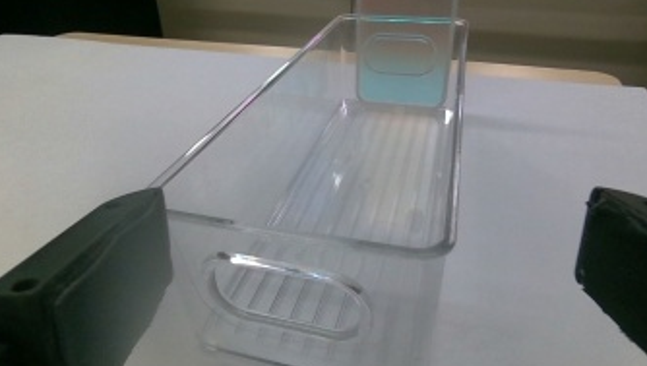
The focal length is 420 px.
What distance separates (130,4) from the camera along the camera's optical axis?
4.102 ft

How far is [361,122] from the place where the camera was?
1.086 feet

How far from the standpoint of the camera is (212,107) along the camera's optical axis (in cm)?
37.0

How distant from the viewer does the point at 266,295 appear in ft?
0.626

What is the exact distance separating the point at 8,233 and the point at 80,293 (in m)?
0.230

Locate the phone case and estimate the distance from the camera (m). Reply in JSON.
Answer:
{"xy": [407, 0], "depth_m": 0.305}

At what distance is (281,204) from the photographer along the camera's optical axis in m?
0.251

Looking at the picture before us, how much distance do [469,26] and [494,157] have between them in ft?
4.229

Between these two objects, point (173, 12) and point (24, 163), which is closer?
point (24, 163)

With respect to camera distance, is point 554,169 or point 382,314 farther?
point 554,169

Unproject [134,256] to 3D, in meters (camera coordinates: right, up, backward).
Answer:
(-0.034, -0.013, -0.076)

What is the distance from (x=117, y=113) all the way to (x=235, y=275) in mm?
254

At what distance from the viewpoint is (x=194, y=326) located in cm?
17.0

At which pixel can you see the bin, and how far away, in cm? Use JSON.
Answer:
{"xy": [351, 204], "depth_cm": 25.0}

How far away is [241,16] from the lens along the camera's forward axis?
63.10 inches

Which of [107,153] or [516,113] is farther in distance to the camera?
[516,113]

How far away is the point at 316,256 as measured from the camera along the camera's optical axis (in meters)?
0.126

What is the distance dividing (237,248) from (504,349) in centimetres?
11.5

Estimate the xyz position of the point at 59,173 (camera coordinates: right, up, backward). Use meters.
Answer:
(-0.181, 0.007, -0.292)
